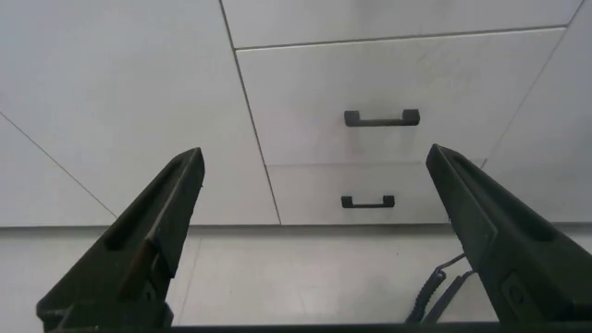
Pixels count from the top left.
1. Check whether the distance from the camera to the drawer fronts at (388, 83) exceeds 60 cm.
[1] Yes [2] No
2
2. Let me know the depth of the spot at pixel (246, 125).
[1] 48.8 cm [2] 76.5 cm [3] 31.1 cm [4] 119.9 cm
1
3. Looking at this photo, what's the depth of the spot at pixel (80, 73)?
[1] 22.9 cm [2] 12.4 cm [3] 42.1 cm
3
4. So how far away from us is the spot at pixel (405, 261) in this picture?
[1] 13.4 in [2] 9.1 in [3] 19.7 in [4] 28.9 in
4
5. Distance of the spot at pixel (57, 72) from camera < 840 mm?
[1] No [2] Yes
2
